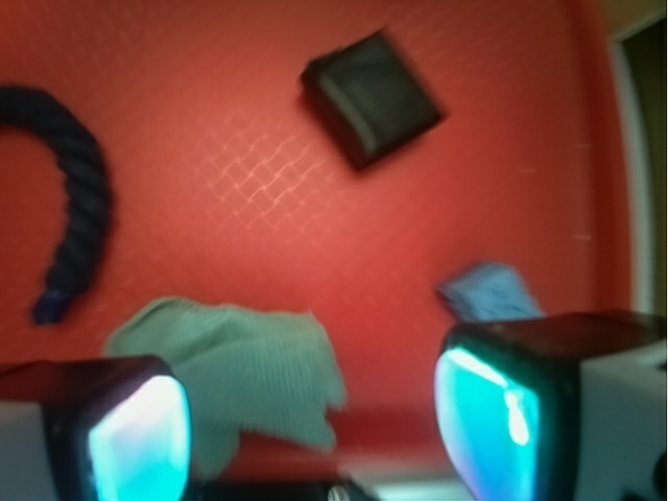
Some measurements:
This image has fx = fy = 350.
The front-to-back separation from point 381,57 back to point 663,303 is 45mm.
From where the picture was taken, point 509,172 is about 171mm away.
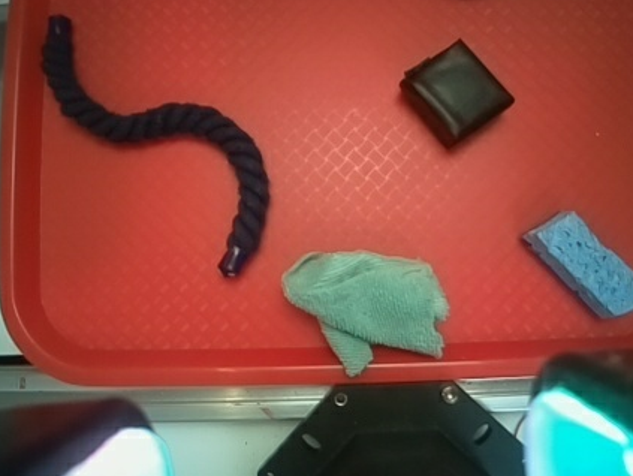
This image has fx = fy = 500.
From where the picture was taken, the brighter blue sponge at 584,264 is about 255mm away.
